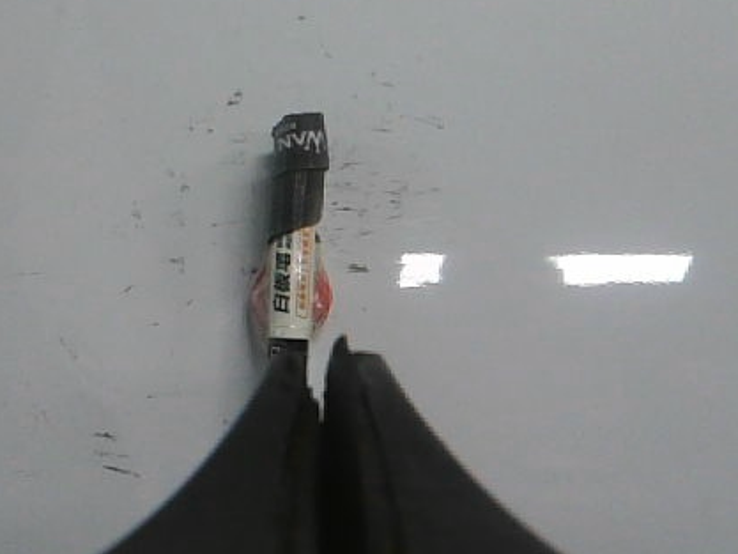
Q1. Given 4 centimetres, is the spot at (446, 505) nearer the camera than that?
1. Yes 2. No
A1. 2

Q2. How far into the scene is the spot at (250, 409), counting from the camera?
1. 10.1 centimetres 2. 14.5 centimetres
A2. 1

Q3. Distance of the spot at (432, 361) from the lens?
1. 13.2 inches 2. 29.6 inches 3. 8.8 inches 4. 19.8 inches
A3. 1

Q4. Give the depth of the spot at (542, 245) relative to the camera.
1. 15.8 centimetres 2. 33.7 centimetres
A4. 2

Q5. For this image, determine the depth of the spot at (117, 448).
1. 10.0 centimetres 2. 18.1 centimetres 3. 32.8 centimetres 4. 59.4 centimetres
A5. 3

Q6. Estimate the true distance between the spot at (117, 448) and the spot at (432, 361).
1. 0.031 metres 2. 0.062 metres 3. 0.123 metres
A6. 3

